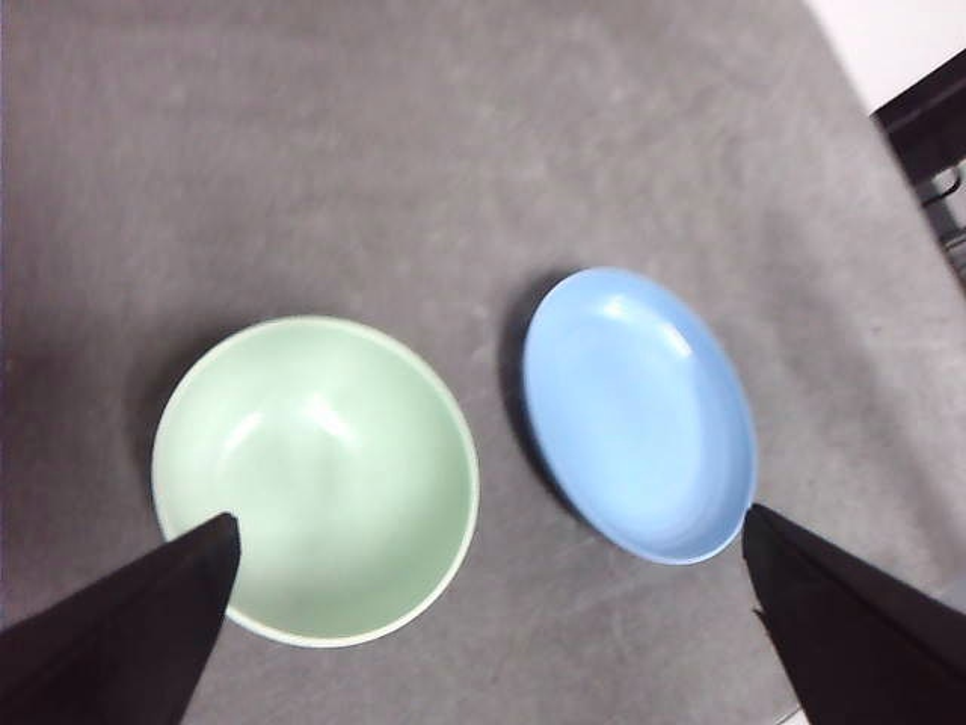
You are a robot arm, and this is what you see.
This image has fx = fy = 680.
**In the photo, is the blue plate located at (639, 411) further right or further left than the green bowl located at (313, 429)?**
Right

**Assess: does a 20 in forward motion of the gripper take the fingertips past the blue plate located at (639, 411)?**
Yep

